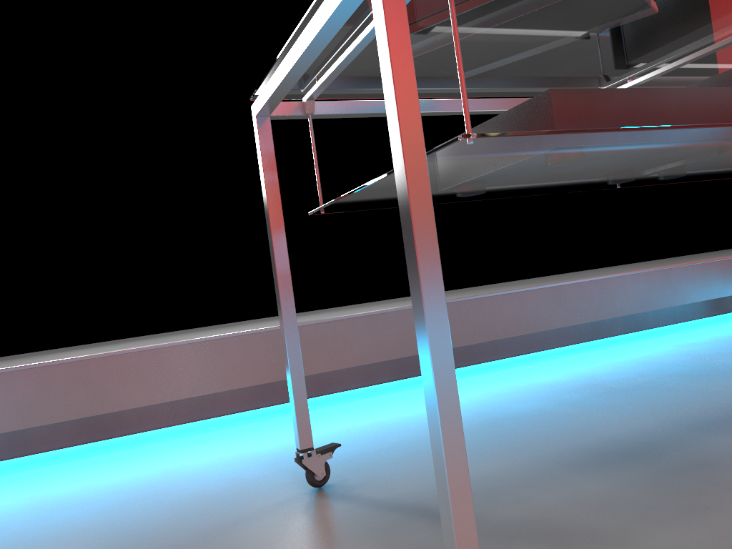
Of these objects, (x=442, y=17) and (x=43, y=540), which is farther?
(x=43, y=540)

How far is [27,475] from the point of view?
148 centimetres

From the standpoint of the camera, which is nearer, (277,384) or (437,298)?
(437,298)

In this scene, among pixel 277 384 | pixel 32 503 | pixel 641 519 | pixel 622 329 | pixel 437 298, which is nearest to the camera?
pixel 437 298

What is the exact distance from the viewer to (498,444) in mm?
1218

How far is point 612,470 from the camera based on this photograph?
3.27 ft

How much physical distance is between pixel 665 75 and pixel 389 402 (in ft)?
3.46

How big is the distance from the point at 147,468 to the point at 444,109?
994 millimetres

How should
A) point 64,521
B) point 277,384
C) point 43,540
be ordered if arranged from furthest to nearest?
point 277,384 → point 64,521 → point 43,540

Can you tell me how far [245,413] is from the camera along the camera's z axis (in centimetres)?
190

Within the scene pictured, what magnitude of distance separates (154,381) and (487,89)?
3.61 ft

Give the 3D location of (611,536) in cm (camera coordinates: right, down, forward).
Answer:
(30, 32, 77)

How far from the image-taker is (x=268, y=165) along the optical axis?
109cm

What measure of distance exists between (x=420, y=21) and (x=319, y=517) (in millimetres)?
734

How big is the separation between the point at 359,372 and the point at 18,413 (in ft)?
3.25

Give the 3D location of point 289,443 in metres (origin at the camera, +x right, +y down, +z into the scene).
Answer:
(-0.18, 0.39, 1.45)

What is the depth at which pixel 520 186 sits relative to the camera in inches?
44.1

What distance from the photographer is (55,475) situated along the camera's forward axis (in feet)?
4.76

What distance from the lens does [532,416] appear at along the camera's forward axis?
4.61 feet

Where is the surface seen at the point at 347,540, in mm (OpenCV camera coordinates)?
(-25, 362, 861)

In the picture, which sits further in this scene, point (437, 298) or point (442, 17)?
point (442, 17)

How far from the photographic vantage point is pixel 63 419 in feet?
5.15

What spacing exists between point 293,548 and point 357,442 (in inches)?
20.9
